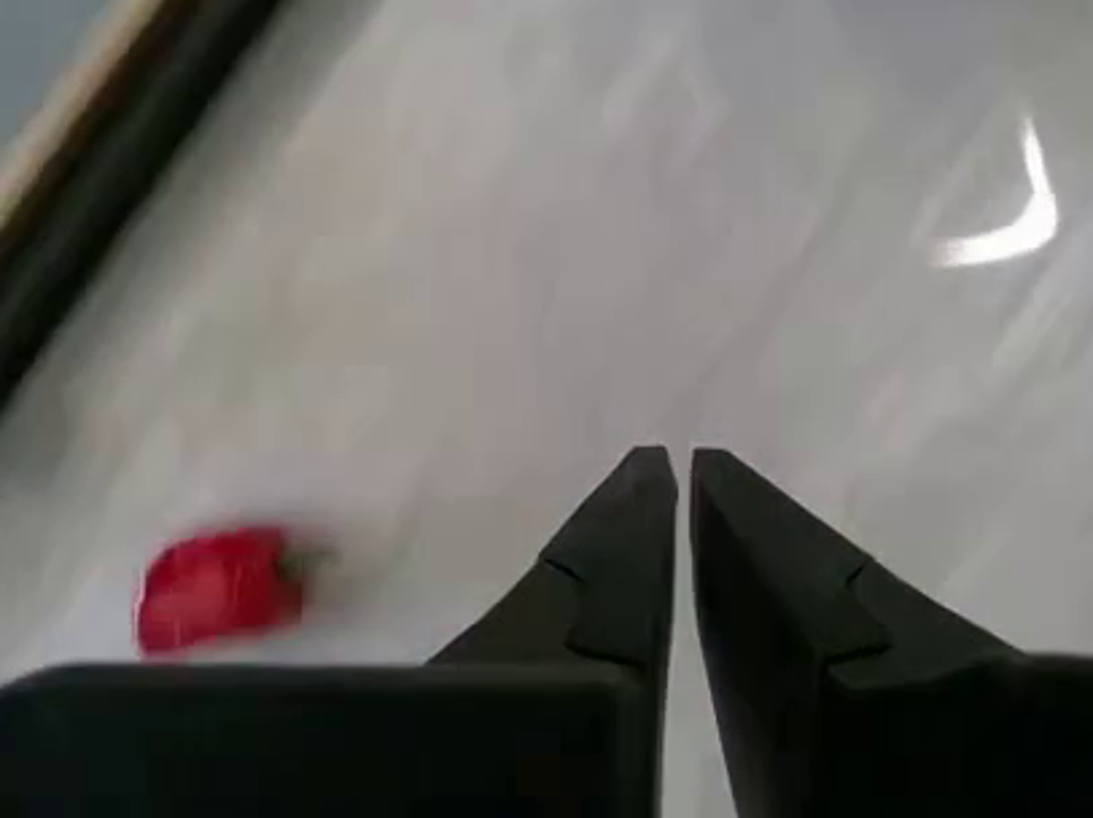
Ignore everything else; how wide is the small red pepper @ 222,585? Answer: 0.023 m, roughly.
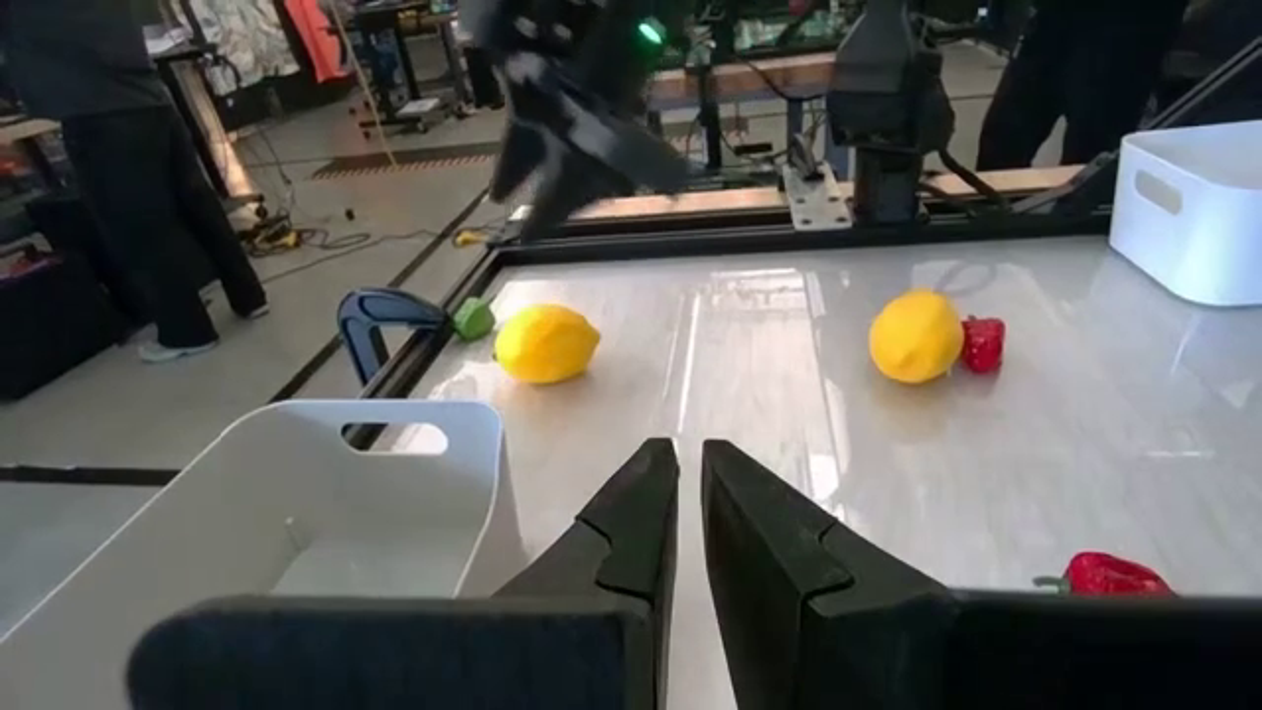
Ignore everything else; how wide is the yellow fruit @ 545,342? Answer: 0.060 m, roughly.
